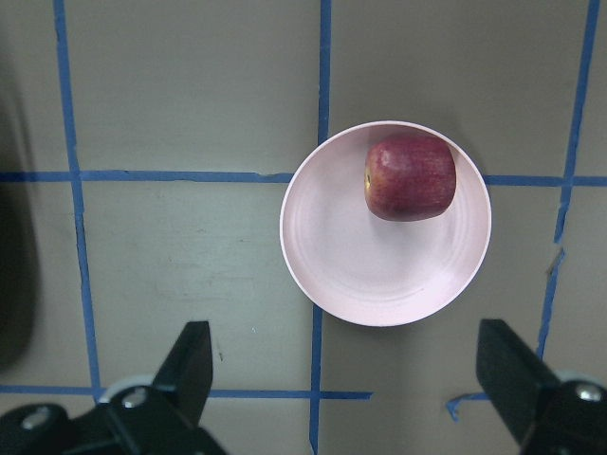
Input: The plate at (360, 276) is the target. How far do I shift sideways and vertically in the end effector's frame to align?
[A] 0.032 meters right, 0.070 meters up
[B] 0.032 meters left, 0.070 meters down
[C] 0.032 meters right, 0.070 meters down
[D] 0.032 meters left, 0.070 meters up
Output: [C] 0.032 meters right, 0.070 meters down
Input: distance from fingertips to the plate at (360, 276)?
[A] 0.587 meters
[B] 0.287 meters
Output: [B] 0.287 meters
